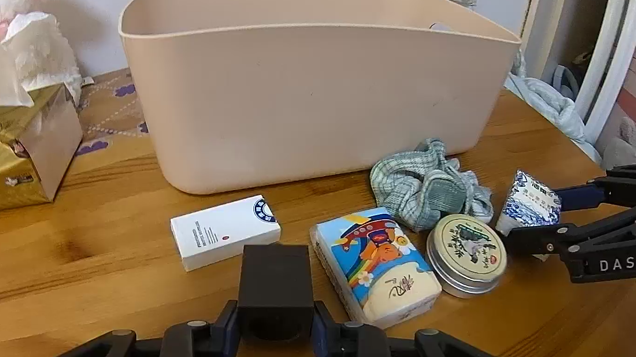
Which one would be too big for the other's tight-fitting case, the small black cube @ (276,302) or the beige plastic bin @ (264,80)? Return JSON.

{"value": "the beige plastic bin"}

When carrying the beige plastic bin @ (264,80) past obstacles, does the arm need less clearance than with the small black cube @ (276,302)? Return JSON.

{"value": "no"}

